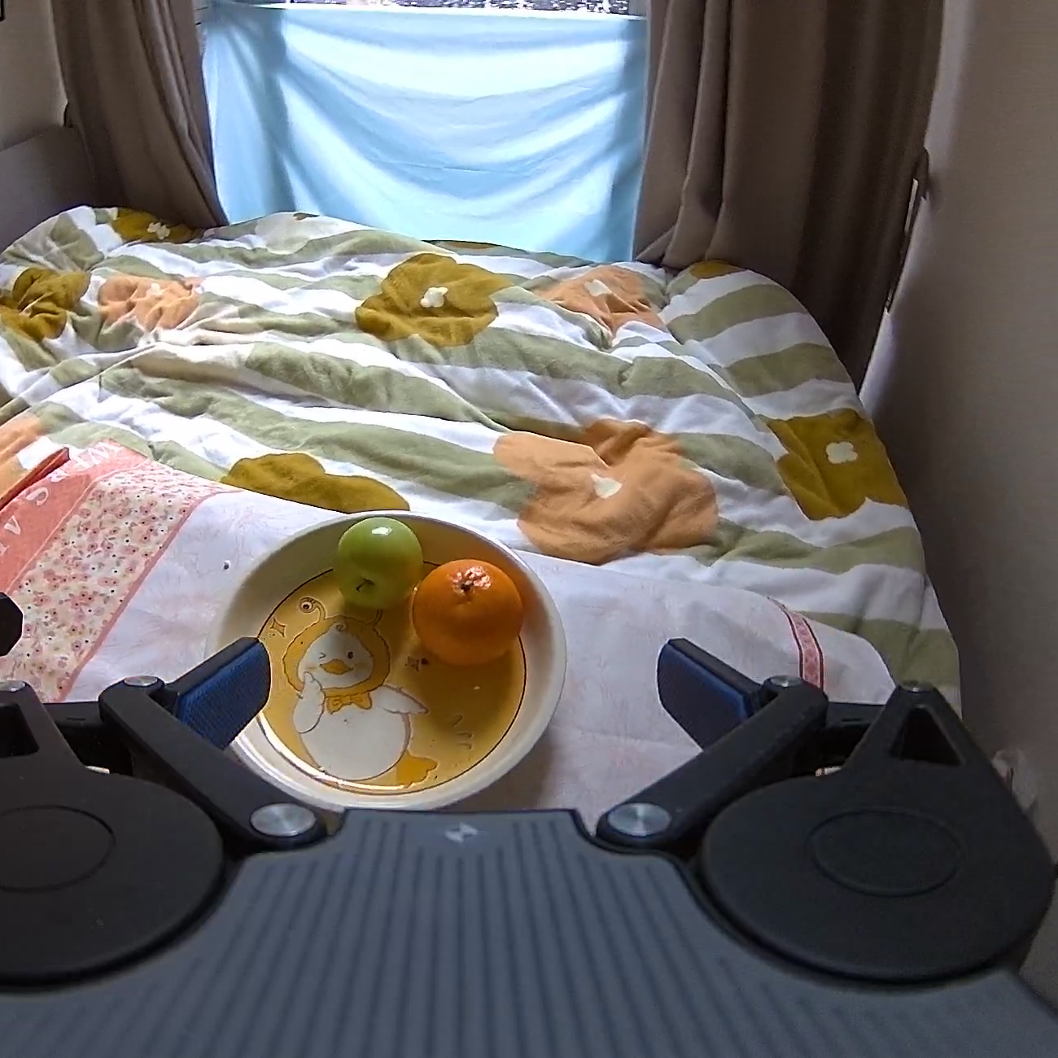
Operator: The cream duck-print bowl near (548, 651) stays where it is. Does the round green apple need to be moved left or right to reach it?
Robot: right
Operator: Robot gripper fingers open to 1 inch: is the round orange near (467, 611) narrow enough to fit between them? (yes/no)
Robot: no
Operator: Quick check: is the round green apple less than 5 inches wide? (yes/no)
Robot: yes
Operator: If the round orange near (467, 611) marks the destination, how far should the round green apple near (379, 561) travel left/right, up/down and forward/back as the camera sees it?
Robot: right: 2 inches; down: 1 inch; back: 1 inch
